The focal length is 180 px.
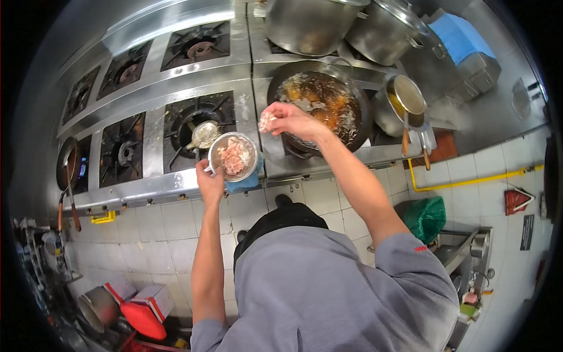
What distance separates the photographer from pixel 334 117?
2.033 ft

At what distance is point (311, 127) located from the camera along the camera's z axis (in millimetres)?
385

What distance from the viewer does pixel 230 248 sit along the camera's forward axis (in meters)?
1.288

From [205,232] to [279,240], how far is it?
7.09 inches

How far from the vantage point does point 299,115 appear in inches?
15.20

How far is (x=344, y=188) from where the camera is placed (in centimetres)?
38.9

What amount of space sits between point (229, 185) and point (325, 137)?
357 millimetres

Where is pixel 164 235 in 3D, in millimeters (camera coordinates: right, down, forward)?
(-953, 463, 1158)

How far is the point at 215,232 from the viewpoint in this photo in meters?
0.408

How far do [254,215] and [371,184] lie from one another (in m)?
1.063

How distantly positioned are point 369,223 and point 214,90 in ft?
2.342

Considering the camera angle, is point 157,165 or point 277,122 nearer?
point 277,122

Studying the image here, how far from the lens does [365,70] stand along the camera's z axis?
27.65 inches

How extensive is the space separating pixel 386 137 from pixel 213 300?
2.935 ft

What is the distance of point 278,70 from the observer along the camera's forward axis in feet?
1.844

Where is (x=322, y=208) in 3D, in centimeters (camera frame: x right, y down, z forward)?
(31.9, 25.5, 145.5)

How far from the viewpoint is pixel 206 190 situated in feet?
1.453

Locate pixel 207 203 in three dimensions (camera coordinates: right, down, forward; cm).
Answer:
(-19.5, 6.6, 42.9)

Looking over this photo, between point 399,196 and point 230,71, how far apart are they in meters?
1.786
